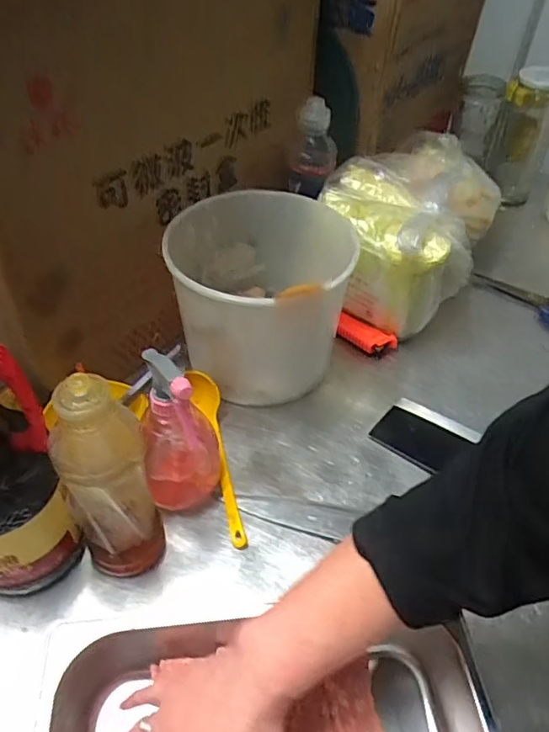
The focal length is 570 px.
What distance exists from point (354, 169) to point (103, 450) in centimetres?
50.3

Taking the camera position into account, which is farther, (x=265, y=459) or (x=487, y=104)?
(x=487, y=104)

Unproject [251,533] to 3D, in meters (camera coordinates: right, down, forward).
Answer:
(-0.023, 0.165, 0.564)

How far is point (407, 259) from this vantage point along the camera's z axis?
64.6cm

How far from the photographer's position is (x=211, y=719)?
0.358m

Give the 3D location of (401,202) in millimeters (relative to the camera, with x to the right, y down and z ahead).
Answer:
(153, -198, 691)

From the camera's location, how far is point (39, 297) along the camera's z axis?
1.817 ft

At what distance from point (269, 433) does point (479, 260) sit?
43.7 centimetres

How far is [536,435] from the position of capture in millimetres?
307

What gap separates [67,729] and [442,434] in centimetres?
45.4

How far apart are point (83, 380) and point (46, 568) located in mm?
214

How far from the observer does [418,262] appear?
25.47 inches

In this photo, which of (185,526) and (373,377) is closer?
(185,526)

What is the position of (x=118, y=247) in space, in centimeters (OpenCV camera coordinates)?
(-16.7, -12.7, 61.0)

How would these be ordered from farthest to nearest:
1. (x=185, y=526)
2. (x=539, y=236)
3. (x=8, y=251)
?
(x=539, y=236) → (x=185, y=526) → (x=8, y=251)

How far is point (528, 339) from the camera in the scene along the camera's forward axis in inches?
30.61

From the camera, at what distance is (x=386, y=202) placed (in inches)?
27.40

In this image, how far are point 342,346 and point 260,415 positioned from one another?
16.2cm

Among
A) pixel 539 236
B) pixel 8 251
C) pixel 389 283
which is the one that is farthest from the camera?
pixel 539 236

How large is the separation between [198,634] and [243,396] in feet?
0.938

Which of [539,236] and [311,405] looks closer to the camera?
[311,405]

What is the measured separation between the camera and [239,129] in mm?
719

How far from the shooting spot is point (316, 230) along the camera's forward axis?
0.704 metres
